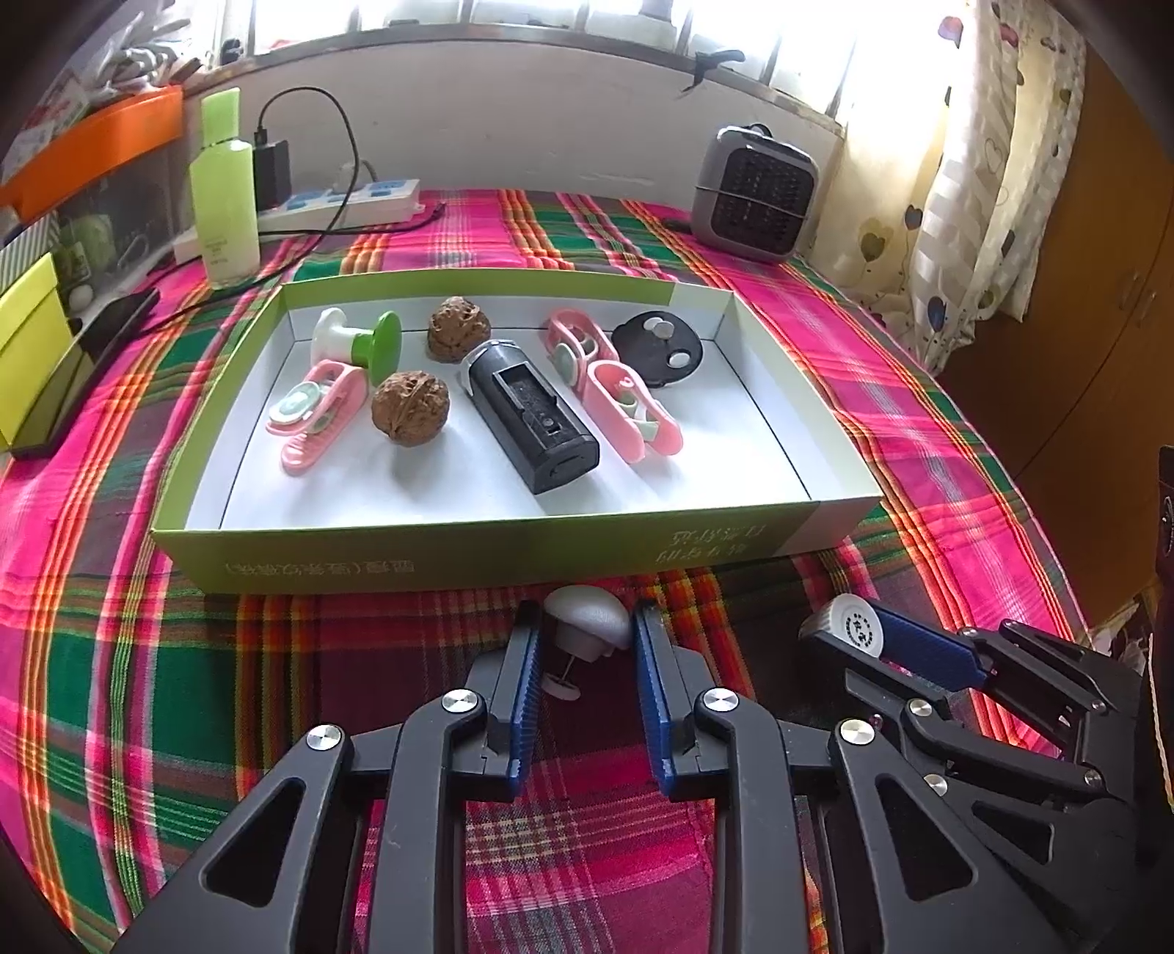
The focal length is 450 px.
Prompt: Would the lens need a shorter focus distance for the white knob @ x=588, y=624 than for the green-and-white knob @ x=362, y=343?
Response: yes

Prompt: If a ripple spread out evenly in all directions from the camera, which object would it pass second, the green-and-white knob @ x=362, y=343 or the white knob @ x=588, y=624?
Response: the green-and-white knob

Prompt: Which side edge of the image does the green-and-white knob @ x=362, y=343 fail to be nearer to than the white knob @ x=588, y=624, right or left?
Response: right

